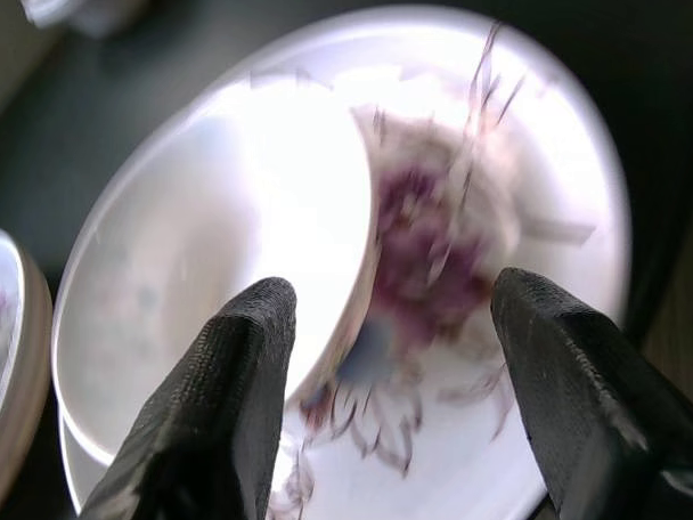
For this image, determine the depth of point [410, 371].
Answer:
15.7 centimeters.
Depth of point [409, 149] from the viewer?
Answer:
17.7 centimeters.
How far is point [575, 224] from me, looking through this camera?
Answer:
13.4 centimeters.
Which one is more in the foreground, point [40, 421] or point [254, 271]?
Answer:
Point [254, 271].
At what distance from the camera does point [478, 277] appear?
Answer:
15.1 centimeters.
